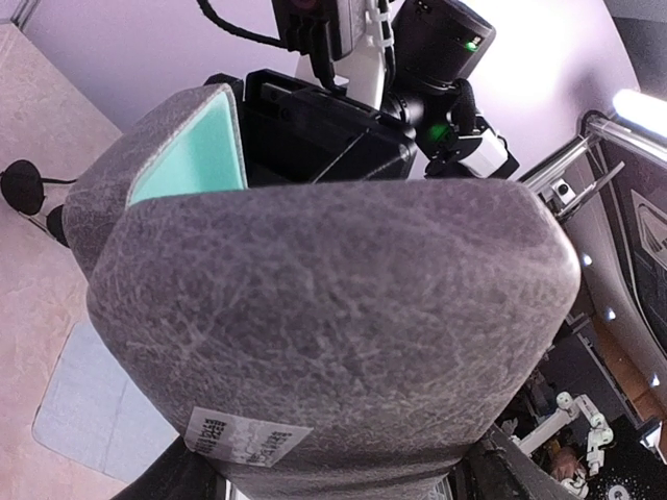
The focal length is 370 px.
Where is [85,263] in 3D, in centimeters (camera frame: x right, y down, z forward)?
(-4.5, 0.2, 5.7)

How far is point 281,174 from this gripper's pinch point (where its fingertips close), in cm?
13.2

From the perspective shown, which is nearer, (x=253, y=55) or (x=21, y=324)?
(x=21, y=324)

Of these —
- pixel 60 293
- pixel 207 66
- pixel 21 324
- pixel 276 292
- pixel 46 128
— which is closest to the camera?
pixel 276 292

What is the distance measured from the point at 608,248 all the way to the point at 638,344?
1.422m

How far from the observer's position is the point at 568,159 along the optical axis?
27.06 inches

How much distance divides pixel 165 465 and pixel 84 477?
0.874 ft

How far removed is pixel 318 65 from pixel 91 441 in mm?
335

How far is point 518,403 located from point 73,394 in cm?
343.8

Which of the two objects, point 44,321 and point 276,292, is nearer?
point 276,292

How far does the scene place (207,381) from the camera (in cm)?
5.1

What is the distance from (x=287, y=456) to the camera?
68 millimetres

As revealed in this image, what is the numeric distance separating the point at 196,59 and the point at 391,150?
575mm

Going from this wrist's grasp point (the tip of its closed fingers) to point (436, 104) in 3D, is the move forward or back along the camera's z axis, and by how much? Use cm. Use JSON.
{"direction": "forward", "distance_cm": 14.2}

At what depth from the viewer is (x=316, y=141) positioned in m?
0.169

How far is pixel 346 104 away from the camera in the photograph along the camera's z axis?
16.9 centimetres

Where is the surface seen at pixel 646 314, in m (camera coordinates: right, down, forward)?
(4.027, 0.819, 3.506)

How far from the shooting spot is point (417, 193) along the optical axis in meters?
0.046

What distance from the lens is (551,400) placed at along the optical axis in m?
2.671

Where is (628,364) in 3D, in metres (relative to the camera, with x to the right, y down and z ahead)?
(3.877, 1.495, 3.604)

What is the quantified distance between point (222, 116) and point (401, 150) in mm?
87

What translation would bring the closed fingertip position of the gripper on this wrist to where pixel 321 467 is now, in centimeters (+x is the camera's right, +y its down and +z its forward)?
(-0.4, -0.3, -2.2)

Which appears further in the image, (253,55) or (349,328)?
(253,55)

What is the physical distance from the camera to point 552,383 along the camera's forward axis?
2872mm

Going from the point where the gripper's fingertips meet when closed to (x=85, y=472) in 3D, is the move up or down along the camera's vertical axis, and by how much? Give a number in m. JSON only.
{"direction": "down", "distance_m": 0.134}

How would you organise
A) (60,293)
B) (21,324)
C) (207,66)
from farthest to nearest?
(207,66) > (60,293) > (21,324)

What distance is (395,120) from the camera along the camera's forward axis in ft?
0.542
